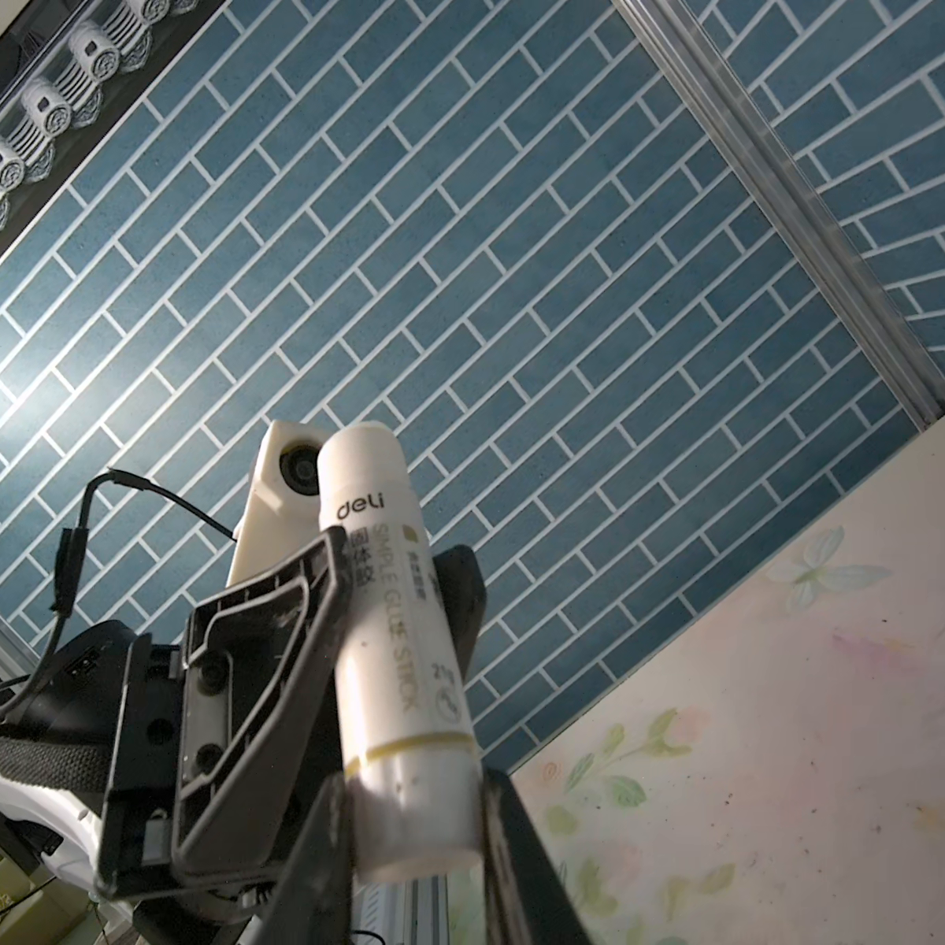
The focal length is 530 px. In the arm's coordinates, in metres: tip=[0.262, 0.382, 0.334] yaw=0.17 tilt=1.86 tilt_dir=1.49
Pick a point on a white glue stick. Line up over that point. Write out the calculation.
White glue stick: pixel (391, 646)
Spot straight below the gripper: below the picture
Error right in the picture ≈ 0.012 m
Error up in the picture ≈ 0.010 m
Picture right, in the arm's axes = (cos(yaw), sin(yaw)) = (cos(0.17), sin(0.17)) = (0.986, 0.169)
Picture up, in the arm's axes = (-sin(yaw), cos(yaw)) = (-0.169, 0.986)
Move = error right × picture right + error up × picture up = 0.012 × (0.986, 0.169) + 0.010 × (-0.169, 0.986) = (0.010, 0.012) m
New position = tip + move = (0.262, 0.382) + (0.010, 0.012) = (0.272, 0.394) m
Length of the move = √(0.010² + 0.012²) = 0.016 m
Lined up already (within 0.02 m)? 0.016 < 0.02, so yes
